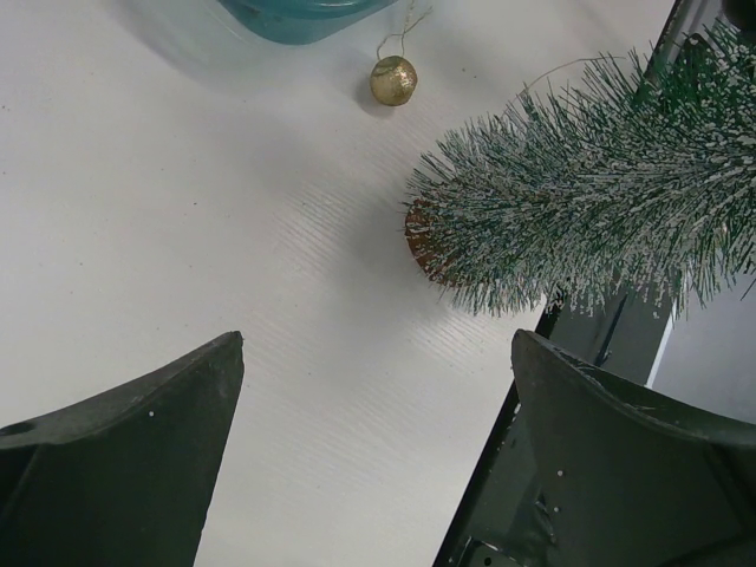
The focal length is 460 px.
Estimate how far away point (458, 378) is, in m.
0.37
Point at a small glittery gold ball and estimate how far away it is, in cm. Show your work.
Position in the image: (392, 77)
Edge pixels: (381, 103), (403, 59)
Size in pixels = √((403 - 381)² + (103 - 59)²) = 49 px
Physical size ≈ 3.6 cm
Distance from the camera = focal length · physical size / size in pixels = 460 · 3.6 / 49 = 33.8 cm
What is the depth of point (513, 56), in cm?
44.2
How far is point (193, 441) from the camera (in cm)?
10.9
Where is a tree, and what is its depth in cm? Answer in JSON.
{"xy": [612, 183], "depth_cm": 20.1}
